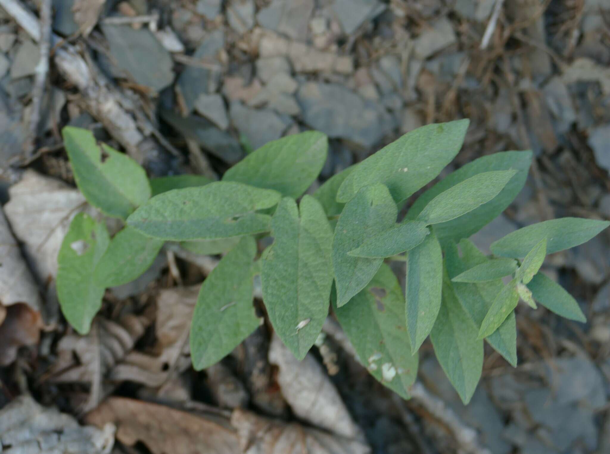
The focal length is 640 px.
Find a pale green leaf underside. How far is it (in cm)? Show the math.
Pixel: (298, 273)
Edges: (296, 356), (303, 196)
Size in pixels = sqrt((303 - 296)^2 + (356 - 196)^2) = 160 px
Real size ≈ 4.9 cm
Depth = focal length * real size / size in pixels = 640 * 4.9 / 160 = 19.6 cm
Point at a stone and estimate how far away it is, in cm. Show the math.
Pixel: (344, 113)
Edges: (296, 95), (389, 132)
Size in pixels = sqrt((389 - 296)^2 + (132 - 95)^2) = 100 px
Real size ≈ 4.9 cm
Depth = focal length * real size / size in pixels = 640 * 4.9 / 100 = 31.4 cm
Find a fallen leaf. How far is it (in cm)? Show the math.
Pixel: (311, 392)
Edges: (271, 340), (352, 438)
Size in pixels = sqrt((352 - 271)^2 + (438 - 340)^2) = 127 px
Real size ≈ 5.4 cm
Depth = focal length * real size / size in pixels = 640 * 5.4 / 127 = 27.2 cm
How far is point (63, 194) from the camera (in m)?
0.259
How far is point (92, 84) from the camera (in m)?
0.267
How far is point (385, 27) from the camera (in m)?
0.322
